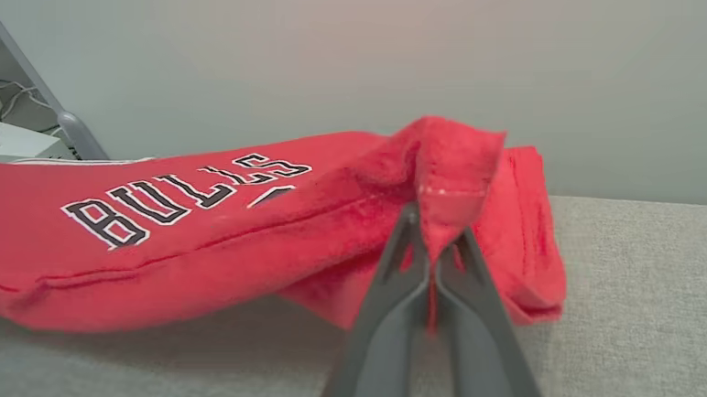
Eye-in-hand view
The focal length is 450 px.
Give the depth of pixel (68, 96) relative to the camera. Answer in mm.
680

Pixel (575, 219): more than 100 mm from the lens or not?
Yes

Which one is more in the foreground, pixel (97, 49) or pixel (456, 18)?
pixel (456, 18)

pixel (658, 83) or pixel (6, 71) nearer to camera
pixel (658, 83)

